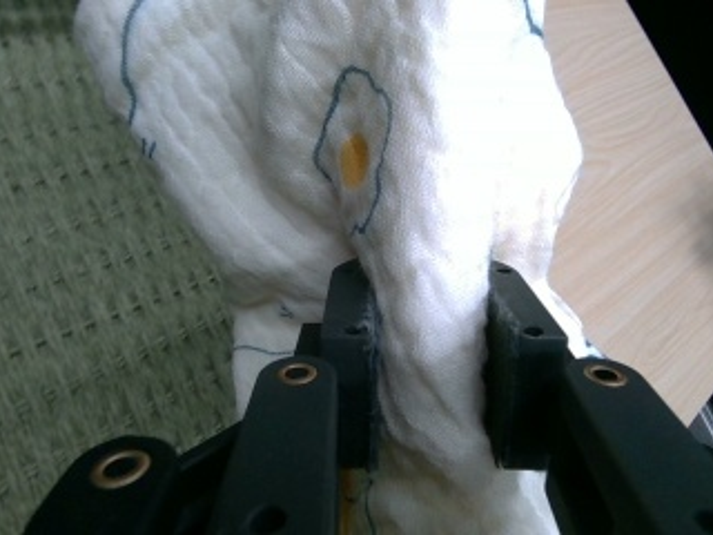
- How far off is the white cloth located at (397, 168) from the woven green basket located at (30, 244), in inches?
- 8.7 in
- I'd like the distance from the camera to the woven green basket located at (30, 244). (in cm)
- 23.5 cm
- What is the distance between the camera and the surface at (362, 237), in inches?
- 3.7 in
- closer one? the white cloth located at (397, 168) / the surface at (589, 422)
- the surface at (589, 422)
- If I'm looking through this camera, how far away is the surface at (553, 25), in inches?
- 19.8 in
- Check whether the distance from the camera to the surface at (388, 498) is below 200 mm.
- yes
